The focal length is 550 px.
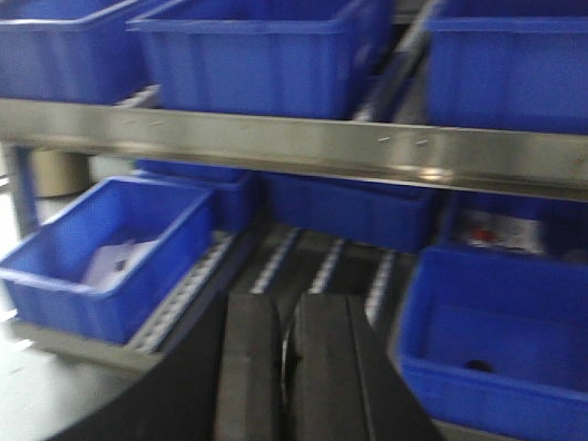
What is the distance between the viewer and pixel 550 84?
29.21 inches

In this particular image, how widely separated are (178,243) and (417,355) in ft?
2.06

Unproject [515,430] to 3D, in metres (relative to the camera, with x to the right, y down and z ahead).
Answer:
(0.433, 0.412, 1.116)

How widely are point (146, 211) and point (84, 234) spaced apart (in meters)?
0.19

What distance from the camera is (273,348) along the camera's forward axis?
97 mm

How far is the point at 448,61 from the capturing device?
86.8 centimetres

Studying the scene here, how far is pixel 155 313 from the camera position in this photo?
4.230 feet

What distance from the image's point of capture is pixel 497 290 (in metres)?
1.26

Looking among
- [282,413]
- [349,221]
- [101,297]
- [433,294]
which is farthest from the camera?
[349,221]

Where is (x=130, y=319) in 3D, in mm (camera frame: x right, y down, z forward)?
(-369, 223, 1237)

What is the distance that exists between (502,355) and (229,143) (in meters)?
0.76

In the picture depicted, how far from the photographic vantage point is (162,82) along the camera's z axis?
92.3 centimetres

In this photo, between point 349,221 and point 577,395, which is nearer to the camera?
point 577,395

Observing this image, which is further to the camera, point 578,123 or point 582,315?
point 582,315

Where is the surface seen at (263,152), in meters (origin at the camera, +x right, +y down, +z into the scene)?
(-0.051, -0.116, 0.921)

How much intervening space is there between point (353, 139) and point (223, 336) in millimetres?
775

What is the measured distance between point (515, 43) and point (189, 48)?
492 mm

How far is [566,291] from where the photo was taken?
4.079 feet

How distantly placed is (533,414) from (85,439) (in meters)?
1.05

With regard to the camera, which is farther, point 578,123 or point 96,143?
point 96,143

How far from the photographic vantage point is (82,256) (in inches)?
58.82

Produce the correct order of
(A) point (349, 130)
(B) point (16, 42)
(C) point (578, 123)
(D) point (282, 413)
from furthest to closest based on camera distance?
(B) point (16, 42) → (A) point (349, 130) → (C) point (578, 123) → (D) point (282, 413)

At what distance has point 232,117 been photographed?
89.5 centimetres
